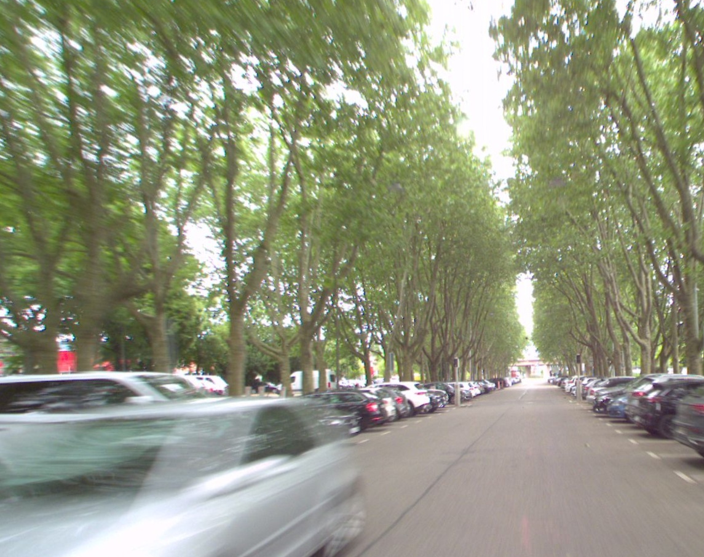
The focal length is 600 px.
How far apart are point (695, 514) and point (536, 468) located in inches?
154

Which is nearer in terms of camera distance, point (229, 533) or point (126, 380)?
point (229, 533)

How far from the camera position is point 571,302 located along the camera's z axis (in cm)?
7127

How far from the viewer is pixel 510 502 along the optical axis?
665cm

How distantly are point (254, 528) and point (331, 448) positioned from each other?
4.96 feet

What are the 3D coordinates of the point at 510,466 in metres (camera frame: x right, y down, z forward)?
(2.58, 3.07, 9.52)

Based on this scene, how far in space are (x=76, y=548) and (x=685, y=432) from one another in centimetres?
848

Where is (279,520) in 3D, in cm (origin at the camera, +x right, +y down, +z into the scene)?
(-47, 156, 404)

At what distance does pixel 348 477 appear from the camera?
5395 mm

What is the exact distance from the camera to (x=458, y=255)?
177 ft

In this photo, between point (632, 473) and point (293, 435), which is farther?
point (632, 473)

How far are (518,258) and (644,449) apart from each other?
2064 inches

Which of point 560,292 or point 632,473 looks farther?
point 560,292

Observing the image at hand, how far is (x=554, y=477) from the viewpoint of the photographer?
26.7ft

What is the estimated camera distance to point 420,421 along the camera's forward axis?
23250 millimetres

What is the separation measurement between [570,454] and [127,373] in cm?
782

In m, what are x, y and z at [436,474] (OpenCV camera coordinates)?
(1.27, 3.03, 9.24)

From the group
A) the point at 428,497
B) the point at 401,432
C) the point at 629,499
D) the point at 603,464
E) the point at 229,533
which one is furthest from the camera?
the point at 401,432

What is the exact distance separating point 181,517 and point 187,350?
68.0 m

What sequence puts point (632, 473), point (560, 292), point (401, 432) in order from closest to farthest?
point (632, 473)
point (401, 432)
point (560, 292)

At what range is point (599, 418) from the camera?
1894 cm

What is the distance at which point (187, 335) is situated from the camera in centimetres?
6832

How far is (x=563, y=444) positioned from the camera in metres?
12.1
